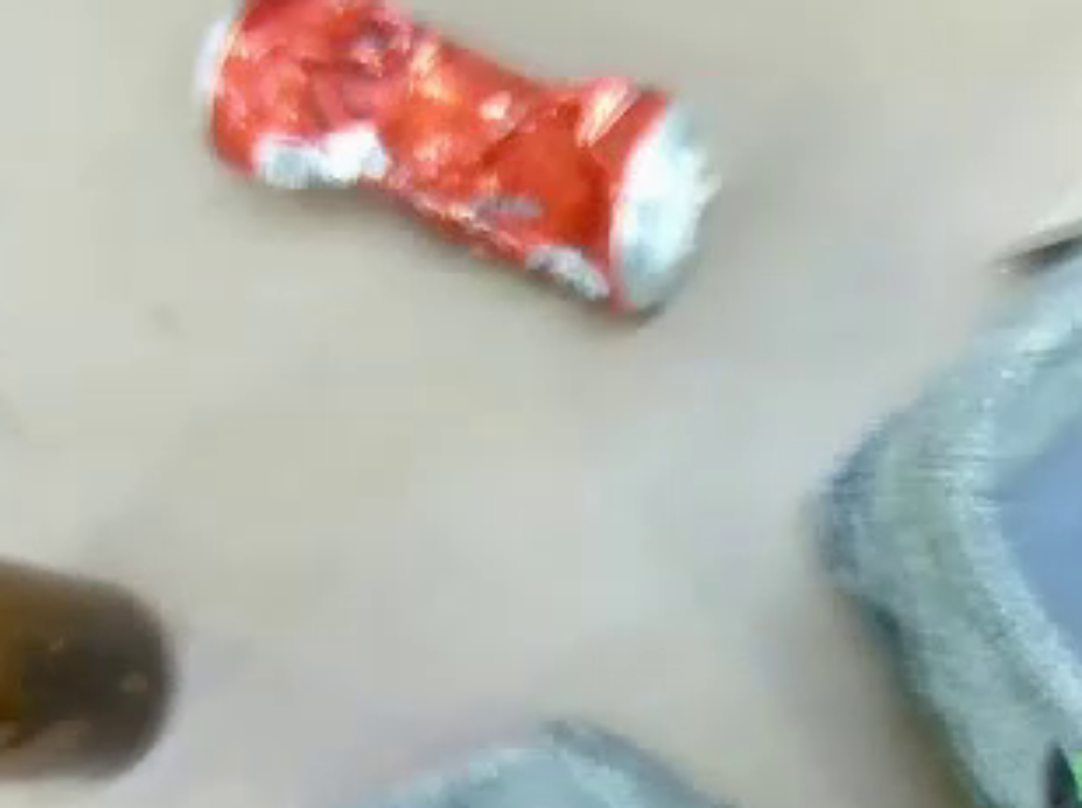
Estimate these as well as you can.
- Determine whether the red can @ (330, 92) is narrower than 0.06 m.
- yep
